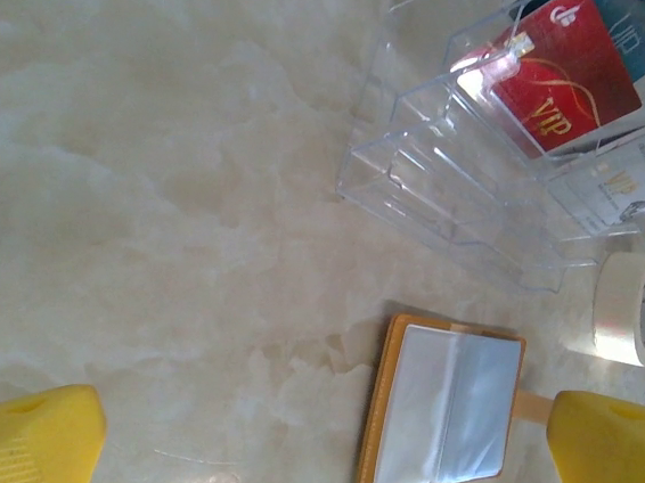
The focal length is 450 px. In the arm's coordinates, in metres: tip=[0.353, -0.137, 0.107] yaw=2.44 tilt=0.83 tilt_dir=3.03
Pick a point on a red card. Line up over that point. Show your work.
Red card: pixel (563, 80)
Going straight down, the gripper lands at: (153, 336)
Error right in the image ≈ 0.146 m
Error up in the image ≈ 0.105 m
Image right, in the arm's axes = (cos(yaw), sin(yaw)) = (cos(2.44), sin(2.44)) = (-0.764, 0.645)
Image up, in the arm's axes = (-sin(yaw), cos(yaw)) = (-0.645, -0.764)
Move = error right × image right + error up × image up = 0.146 × (-0.764, 0.645) + 0.105 × (-0.645, -0.764) = (-0.179, 0.014) m
Target = tip + move = (0.353, -0.137) + (-0.179, 0.014) = (0.174, -0.123) m
Distance to move = √((-0.179)² + 0.014²) = 0.180 m
Lined up before the move (within 0.02 m)? 0.180 ≥ 0.02, so no
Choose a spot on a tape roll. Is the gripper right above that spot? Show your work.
Tape roll: pixel (631, 307)
Going straight down, the gripper lands at: (153, 336)
Error right in the image ≈ 0.445 m
Error up in the image ≈ -0.030 m, ignoring height (the point only appears above the landing spot because of the viewpoint)
Image right, in the arm's axes = (cos(yaw), sin(yaw)) = (cos(2.44), sin(2.44)) = (-0.764, 0.645)
Image up, in the arm's axes = (-sin(yaw), cos(yaw)) = (-0.645, -0.764)
Move = error right × image right + error up × image up = 0.445 × (-0.764, 0.645) + (-0.030) × (-0.645, -0.764) = (-0.321, 0.310) m
Target = tip + move = (0.353, -0.137) + (-0.321, 0.310) = (0.032, 0.173) m
Distance to move = √((-0.321)² + 0.310²) = 0.446 m
Lined up (within 0.02 m)? 0.446 ≥ 0.02, so no
